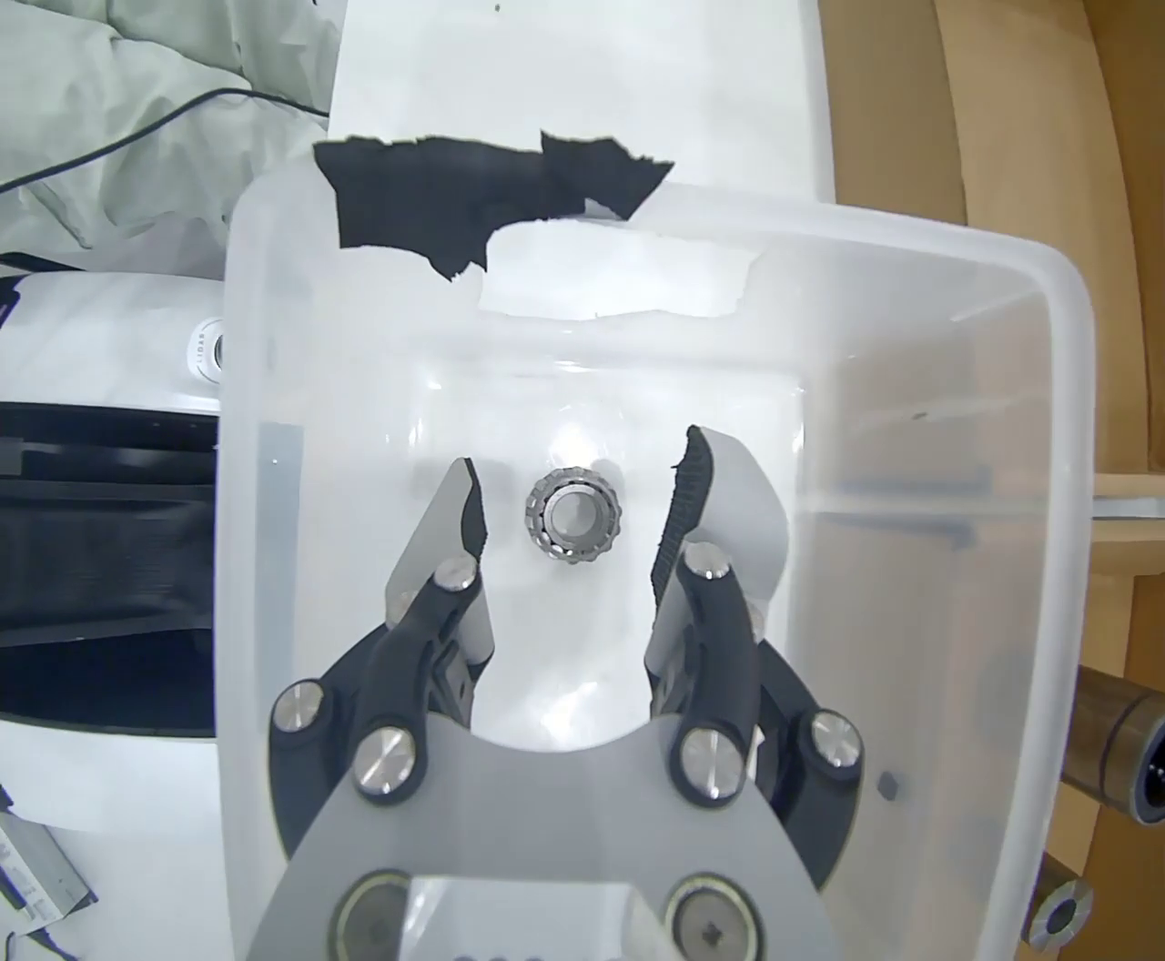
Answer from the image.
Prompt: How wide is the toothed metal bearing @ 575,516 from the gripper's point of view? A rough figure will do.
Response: 4 centimeters.

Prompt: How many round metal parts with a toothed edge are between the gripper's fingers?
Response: There is one round metal part with a toothed edge.

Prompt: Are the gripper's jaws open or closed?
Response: Open

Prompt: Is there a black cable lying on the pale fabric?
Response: Yes, there is.

